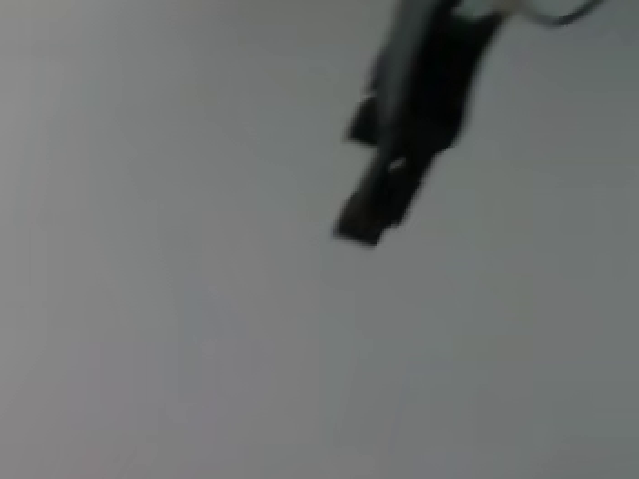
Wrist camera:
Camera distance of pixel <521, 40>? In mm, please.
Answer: Approximately 787 millimetres
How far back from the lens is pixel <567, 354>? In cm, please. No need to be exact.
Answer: Approximately 60 centimetres
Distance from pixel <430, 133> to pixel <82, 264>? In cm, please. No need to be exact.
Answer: Approximately 36 centimetres
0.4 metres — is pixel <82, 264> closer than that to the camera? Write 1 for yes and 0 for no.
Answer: 0
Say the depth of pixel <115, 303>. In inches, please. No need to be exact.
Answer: Approximately 27 inches
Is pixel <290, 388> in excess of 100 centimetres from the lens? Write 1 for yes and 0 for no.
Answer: 0
